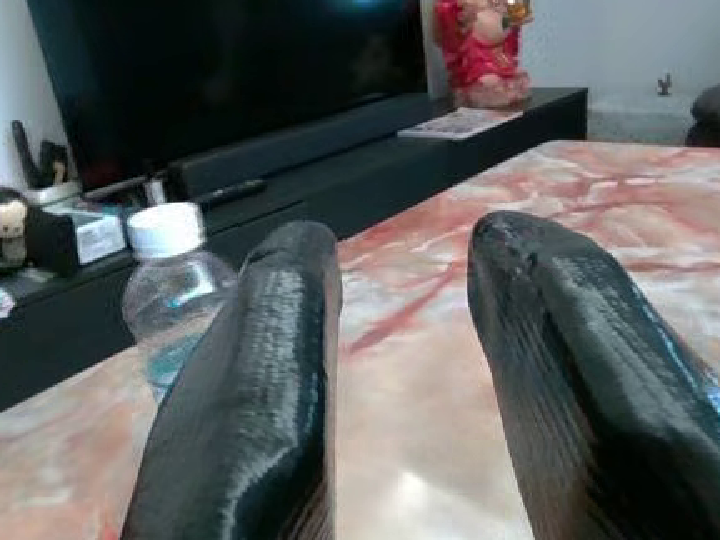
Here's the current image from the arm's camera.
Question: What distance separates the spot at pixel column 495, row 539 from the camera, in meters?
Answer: 0.268 m.

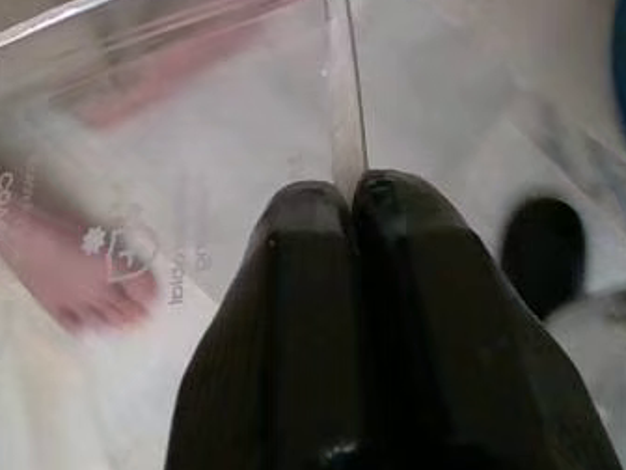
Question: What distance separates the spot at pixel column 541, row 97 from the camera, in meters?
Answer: 0.612 m.

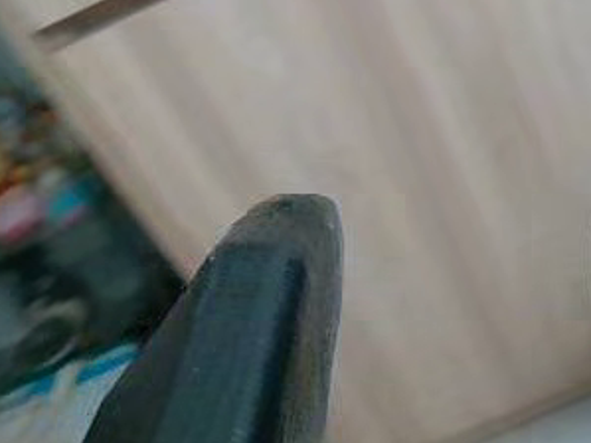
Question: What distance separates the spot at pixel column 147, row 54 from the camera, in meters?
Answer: 0.638 m.

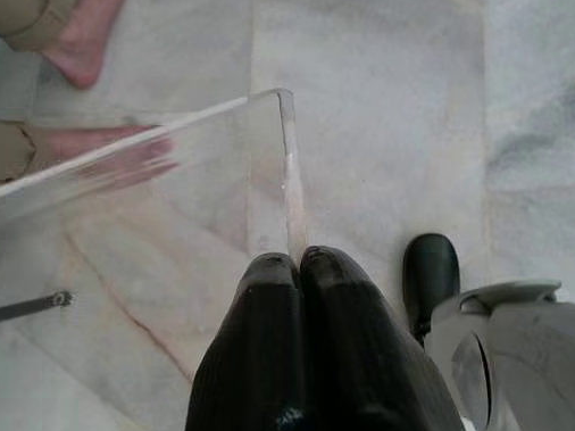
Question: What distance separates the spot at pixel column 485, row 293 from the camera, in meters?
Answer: 0.323 m.

